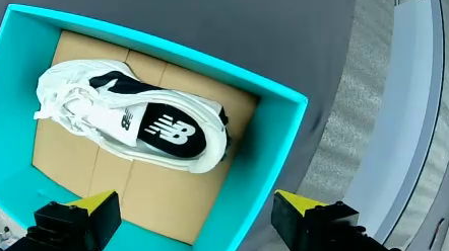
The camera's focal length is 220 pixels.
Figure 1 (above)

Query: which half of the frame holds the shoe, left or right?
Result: left
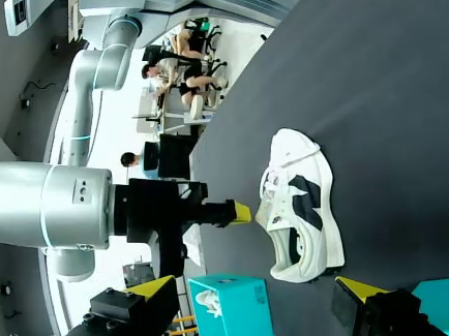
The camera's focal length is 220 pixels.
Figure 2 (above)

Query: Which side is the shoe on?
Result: right
